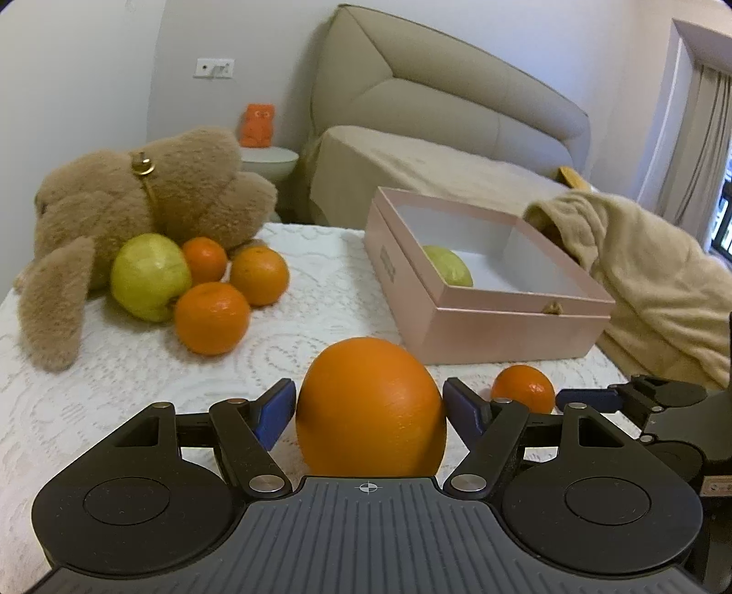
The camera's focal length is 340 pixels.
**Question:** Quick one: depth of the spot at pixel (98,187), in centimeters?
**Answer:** around 17.2cm

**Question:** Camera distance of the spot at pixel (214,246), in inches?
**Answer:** around 9.8in

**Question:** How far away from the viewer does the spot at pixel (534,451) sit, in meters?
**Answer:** around 0.180m

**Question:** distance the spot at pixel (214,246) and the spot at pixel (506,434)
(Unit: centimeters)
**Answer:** around 24.5cm

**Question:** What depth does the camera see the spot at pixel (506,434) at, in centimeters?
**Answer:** around 7.8cm

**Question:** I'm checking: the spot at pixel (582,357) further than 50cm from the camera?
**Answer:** no

